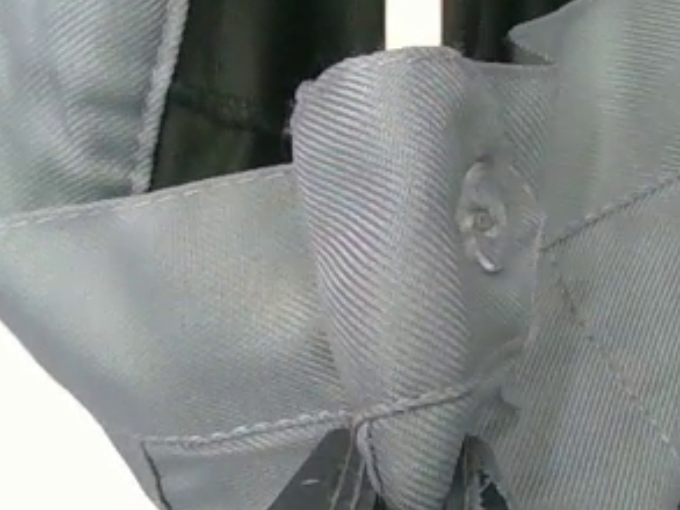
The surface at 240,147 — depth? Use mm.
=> about 176 millimetres
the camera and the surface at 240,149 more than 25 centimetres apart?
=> no
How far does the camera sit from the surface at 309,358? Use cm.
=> about 14.8 centimetres
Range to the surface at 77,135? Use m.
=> about 0.168 metres
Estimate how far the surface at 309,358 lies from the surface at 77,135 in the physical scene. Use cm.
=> about 5.4 centimetres
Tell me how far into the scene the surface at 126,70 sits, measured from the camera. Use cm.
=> about 16.9 centimetres
